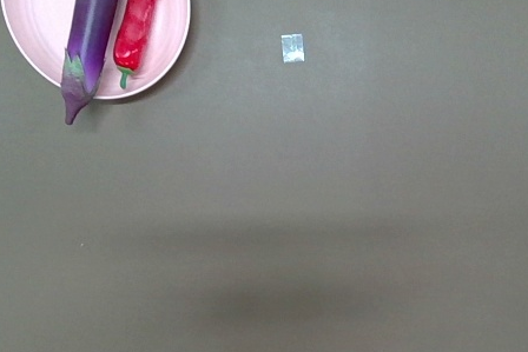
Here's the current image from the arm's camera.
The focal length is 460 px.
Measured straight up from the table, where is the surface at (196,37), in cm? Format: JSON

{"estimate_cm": 0.0}

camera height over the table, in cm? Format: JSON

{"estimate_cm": 56.0}

